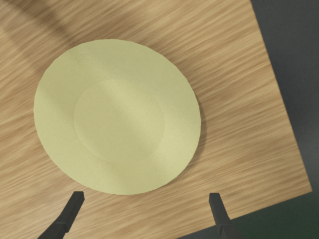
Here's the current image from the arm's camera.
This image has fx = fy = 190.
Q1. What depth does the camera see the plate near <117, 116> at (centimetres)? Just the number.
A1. 28

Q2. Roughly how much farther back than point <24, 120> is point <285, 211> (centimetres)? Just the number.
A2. 123

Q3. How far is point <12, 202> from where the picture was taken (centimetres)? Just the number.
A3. 36

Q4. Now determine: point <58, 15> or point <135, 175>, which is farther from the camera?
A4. point <135, 175>

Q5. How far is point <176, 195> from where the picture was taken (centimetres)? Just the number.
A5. 34

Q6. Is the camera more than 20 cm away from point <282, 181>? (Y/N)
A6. Y.

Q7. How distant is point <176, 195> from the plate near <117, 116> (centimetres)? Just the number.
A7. 17

